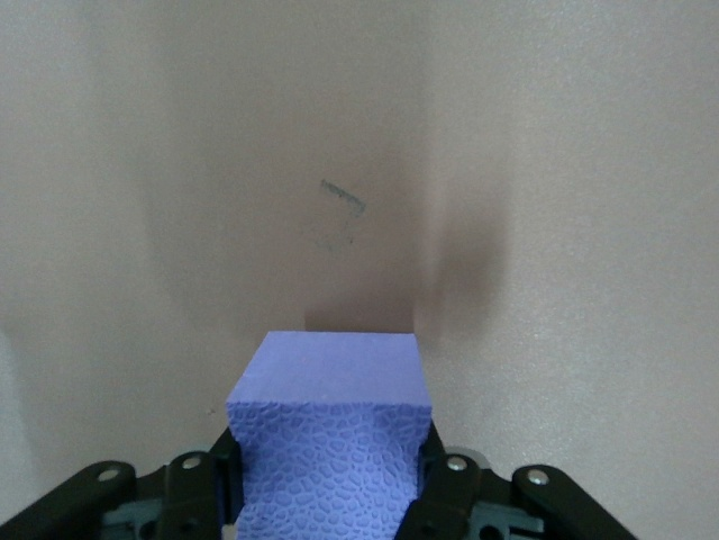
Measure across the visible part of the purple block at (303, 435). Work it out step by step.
True span ≈ 5.6 cm
Edges: (234, 435), (426, 435)
Apparent span = 426 − 234 = 192 px
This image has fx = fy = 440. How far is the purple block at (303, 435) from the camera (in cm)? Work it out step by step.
Depth = focal length × true span / apparent span = 440 × 5.6 / 192 = 12.8 cm
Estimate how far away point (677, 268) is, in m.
0.153
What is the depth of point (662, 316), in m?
0.158
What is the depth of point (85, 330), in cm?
20.8
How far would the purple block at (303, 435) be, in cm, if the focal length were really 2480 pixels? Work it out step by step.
Depth = focal length × true span / apparent span = 2480 × 5.6 / 192 = 72.3 cm
